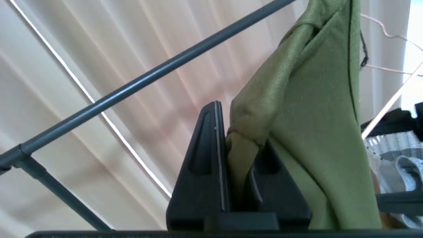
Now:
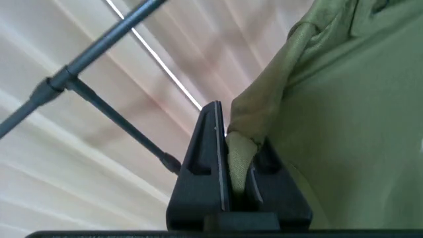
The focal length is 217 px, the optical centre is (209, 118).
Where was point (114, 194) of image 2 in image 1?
out of view
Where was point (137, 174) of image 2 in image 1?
out of view
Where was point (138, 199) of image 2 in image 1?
out of view
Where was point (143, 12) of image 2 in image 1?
[109, 101]
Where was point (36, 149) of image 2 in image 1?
out of view
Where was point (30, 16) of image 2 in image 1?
out of view
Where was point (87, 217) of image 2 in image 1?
out of view
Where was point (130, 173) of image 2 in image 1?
out of view
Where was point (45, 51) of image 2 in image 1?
out of view
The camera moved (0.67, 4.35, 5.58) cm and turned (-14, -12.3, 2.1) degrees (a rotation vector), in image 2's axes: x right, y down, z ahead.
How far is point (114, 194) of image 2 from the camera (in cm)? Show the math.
Same point in image 1: out of view, so can't triangulate
Estimated depth: about 86.1 cm
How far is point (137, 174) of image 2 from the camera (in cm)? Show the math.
Same point in image 1: out of view, so can't triangulate
Estimated depth: about 82.4 cm
